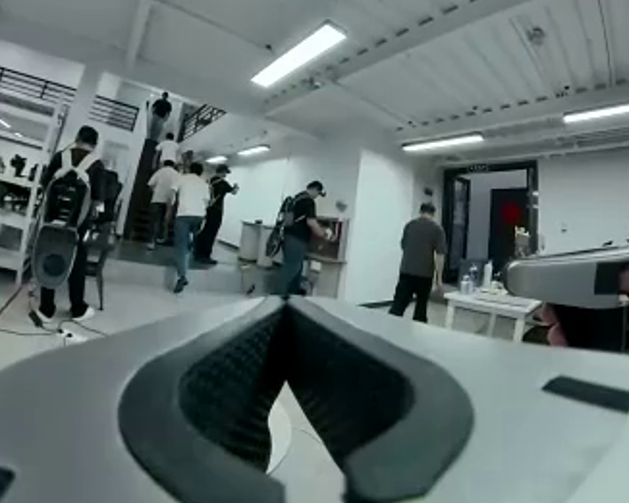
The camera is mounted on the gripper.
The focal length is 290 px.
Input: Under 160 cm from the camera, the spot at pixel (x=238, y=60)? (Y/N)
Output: N
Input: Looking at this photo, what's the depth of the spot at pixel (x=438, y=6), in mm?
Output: Roughly 1634 mm from the viewpoint.
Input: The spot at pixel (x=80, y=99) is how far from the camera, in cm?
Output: Somewhere near 244.9 cm.
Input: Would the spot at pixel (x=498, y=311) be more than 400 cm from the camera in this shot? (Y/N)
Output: N
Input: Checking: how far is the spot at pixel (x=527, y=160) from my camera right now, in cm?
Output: That's 444.1 cm.
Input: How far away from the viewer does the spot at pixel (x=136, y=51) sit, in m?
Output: Estimated at 2.312 m.
